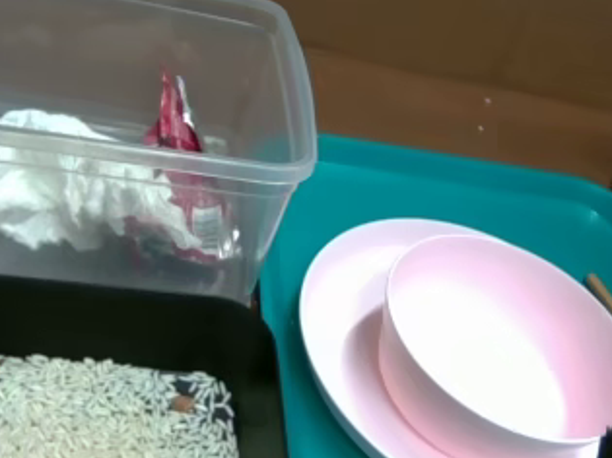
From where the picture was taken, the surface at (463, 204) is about 45.3 cm away.
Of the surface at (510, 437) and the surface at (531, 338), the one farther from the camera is the surface at (531, 338).
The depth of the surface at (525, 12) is 60.7 cm.
